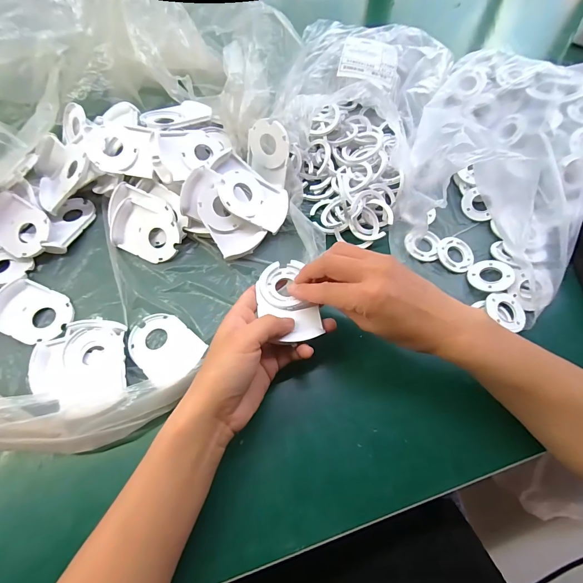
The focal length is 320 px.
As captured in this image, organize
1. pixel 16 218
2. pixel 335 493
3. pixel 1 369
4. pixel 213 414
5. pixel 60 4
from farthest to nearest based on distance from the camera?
pixel 60 4
pixel 16 218
pixel 1 369
pixel 335 493
pixel 213 414

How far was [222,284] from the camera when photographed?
1.188 feet

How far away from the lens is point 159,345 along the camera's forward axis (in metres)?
0.329

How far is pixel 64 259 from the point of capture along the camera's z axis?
1.240 feet

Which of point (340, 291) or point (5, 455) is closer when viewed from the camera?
point (340, 291)

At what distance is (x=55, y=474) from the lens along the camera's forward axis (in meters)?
0.280

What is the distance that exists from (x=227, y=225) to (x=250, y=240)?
31 millimetres

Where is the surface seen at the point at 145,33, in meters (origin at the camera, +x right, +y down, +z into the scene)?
(-0.188, -0.332, 0.417)

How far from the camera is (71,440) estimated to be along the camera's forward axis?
10.67 inches

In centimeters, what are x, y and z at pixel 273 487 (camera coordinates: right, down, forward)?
(-1.5, 16.6, 27.4)

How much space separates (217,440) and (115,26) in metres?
0.531

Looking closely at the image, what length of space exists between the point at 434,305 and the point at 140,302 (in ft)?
0.952

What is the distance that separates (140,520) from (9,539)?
0.143 m

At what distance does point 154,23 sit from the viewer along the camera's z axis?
0.412m

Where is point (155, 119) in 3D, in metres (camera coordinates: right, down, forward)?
(-0.168, -0.212, 0.399)

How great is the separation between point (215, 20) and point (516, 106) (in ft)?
1.465

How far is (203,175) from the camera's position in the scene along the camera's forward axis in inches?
13.84

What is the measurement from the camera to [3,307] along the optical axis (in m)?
0.339

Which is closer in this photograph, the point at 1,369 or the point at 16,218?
the point at 1,369

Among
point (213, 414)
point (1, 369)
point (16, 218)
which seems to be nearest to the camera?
point (213, 414)

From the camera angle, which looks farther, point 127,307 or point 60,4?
point 60,4

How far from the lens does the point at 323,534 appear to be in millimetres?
264

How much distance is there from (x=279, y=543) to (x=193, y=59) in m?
0.554
